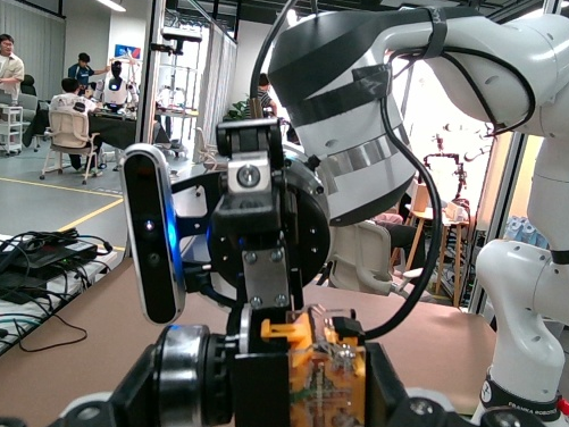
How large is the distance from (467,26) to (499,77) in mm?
70

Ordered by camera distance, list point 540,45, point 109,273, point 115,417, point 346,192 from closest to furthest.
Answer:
1. point 115,417
2. point 346,192
3. point 540,45
4. point 109,273

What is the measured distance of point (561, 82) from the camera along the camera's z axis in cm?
50.8

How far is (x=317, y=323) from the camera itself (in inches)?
5.76

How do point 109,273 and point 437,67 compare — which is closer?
point 437,67

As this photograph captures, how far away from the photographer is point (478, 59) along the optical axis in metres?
0.485

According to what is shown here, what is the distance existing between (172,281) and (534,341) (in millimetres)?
761

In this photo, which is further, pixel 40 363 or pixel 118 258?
pixel 118 258

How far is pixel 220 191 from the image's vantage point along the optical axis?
0.225 m

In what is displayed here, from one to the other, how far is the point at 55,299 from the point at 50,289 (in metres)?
0.044

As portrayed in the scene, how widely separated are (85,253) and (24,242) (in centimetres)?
17.9

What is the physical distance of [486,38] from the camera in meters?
0.475

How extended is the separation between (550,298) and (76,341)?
95.6cm

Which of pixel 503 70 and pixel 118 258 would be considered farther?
pixel 118 258

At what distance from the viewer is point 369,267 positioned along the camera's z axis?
2.194 m

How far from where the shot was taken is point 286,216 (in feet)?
0.697

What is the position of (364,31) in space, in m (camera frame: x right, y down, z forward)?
(0.070, -0.161, 0.380)

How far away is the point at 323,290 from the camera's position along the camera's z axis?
1.508 m

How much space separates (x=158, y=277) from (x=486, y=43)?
44.5 centimetres

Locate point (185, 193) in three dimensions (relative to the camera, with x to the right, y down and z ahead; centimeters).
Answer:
(-5.2, -1.1, 23.3)

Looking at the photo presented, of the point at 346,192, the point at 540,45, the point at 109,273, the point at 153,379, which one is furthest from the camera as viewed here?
the point at 109,273

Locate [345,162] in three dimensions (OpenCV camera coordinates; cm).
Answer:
(5.3, -4.4, 37.8)

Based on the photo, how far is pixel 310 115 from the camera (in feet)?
1.261
